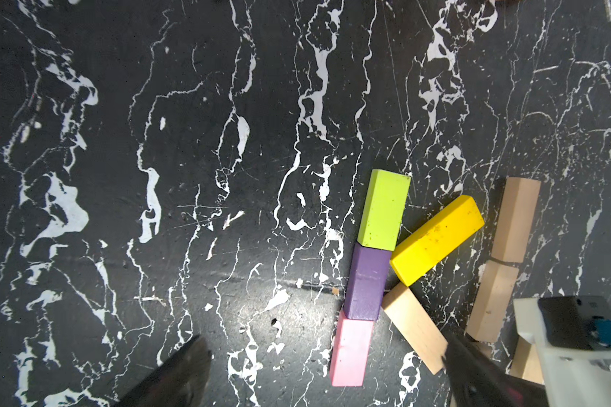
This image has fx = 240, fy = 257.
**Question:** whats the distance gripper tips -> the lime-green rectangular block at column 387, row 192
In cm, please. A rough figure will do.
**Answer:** 13

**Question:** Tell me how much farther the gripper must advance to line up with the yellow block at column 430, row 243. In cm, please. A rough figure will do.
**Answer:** 12

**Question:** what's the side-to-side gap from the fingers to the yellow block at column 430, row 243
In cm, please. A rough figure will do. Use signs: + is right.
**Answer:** +9

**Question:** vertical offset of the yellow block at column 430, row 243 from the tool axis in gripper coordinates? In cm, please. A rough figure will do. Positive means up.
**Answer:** -3

